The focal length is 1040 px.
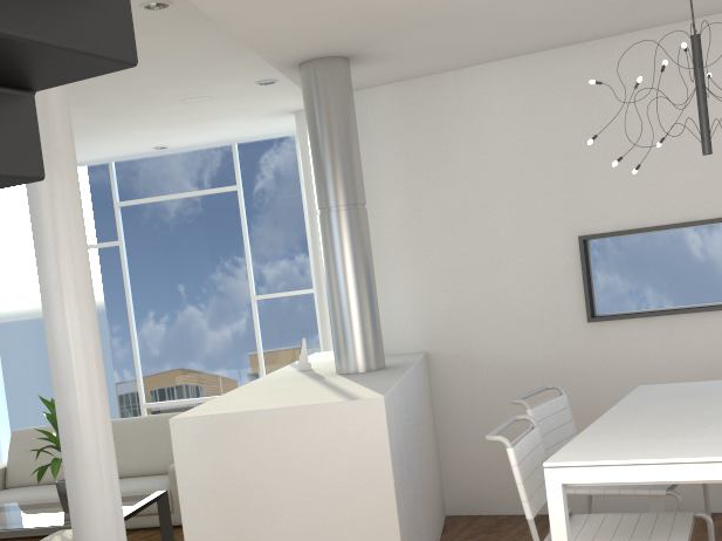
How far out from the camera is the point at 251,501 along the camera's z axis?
348cm

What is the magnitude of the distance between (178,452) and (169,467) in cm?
228

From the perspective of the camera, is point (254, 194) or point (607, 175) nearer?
point (607, 175)

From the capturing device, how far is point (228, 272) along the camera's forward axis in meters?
8.07

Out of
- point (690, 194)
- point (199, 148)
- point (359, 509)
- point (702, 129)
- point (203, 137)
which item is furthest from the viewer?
point (199, 148)

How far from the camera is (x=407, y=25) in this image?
4.11 metres

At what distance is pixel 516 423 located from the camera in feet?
16.6

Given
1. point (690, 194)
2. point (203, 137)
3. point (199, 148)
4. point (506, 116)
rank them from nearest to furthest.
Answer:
1. point (690, 194)
2. point (506, 116)
3. point (203, 137)
4. point (199, 148)

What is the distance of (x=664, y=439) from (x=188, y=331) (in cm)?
583

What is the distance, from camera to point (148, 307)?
8.16m

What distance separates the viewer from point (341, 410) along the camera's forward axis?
11.3 feet

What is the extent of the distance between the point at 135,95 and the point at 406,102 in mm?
1568

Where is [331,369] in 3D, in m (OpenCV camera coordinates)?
(-0.14, 0.46, 4.83)

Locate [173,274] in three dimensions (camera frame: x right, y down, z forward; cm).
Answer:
(-147, 3, 813)

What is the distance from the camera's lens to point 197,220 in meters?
8.10

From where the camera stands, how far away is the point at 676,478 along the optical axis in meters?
2.44

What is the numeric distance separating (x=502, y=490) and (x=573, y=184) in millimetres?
1528

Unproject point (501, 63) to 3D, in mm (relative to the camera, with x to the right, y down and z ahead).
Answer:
(667, -979, 5039)

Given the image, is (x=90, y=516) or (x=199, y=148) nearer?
(x=90, y=516)

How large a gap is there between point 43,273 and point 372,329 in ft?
6.27

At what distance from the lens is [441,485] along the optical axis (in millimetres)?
5196

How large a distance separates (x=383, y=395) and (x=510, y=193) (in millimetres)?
1864

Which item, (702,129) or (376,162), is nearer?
(702,129)
